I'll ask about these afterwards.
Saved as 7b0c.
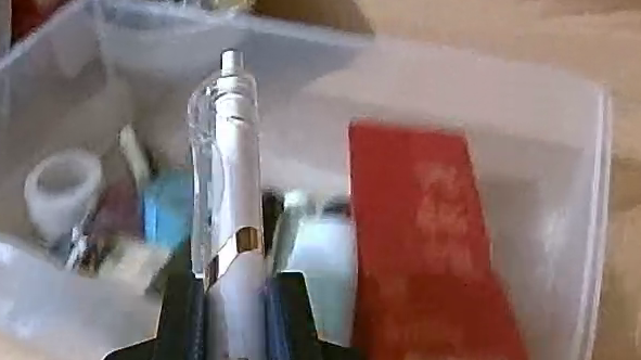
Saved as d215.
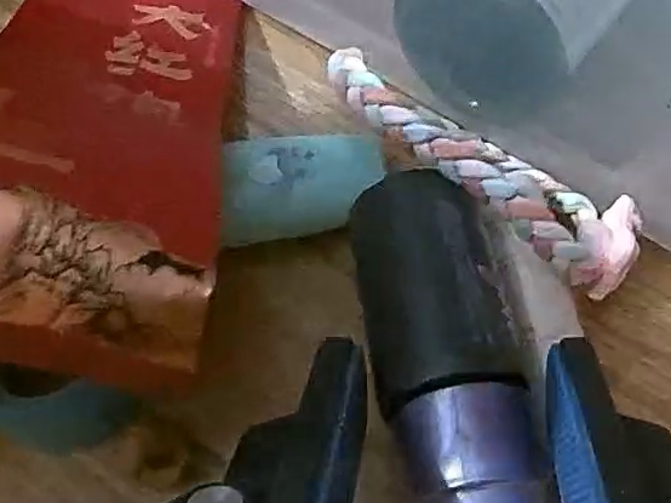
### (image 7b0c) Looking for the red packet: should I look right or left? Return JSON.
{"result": "right"}

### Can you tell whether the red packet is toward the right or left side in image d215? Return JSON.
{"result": "left"}

